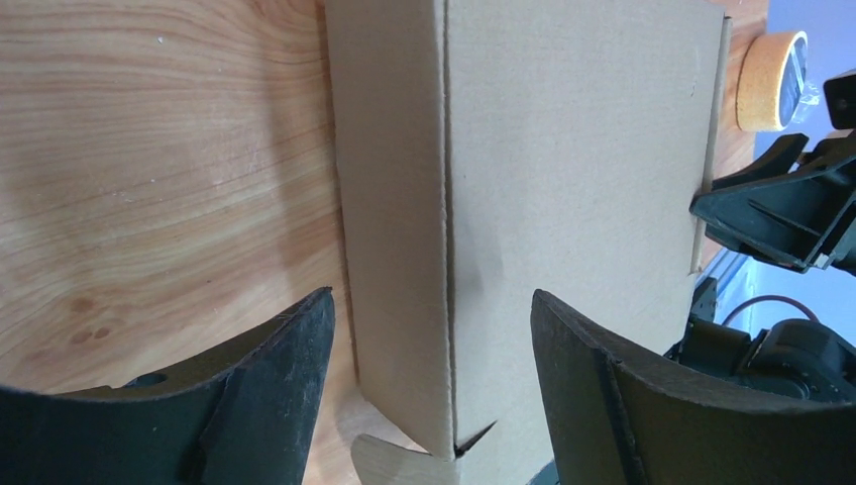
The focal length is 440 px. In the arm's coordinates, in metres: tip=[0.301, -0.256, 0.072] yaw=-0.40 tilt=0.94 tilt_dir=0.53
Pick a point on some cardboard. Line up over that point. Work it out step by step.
Cardboard: at (527, 110)
Where the gripper would land: (407, 288)
Offset right in the picture ≈ 0.042 m
Offset up in the picture ≈ 0.065 m
Picture right, in the arm's axes = (cos(yaw), sin(yaw)) = (cos(-0.40), sin(-0.40)) = (0.921, -0.389)
Picture up, in the arm's axes = (-sin(yaw), cos(yaw)) = (0.389, 0.921)
Move = offset right * picture right + offset up * picture up = 0.042 * (0.921, -0.389) + 0.065 * (0.389, 0.921) = (0.064, 0.044) m
Target = tip + move = (0.301, -0.256) + (0.064, 0.044) = (0.365, -0.212) m
Distance to move = sqrt(0.064^2 + 0.044^2) = 0.078 m
Already lined up (within 0.02 m)? 0.078 >= 0.02, so no
